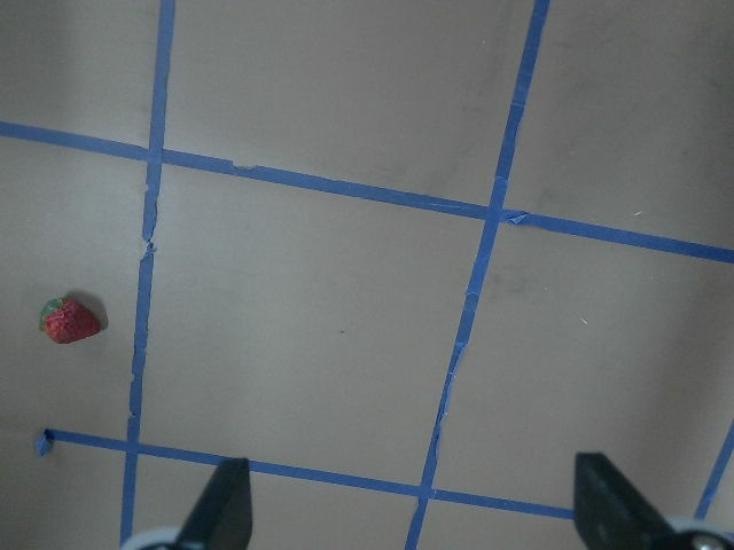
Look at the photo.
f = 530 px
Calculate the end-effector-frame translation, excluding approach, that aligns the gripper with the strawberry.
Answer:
Getting the TCP in line with the strawberry takes 228 millimeters to the left and 4 millimeters up.
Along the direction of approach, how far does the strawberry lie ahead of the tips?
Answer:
In the gripper's forward direction, the gap from the tips to the strawberry measures 215 millimeters.
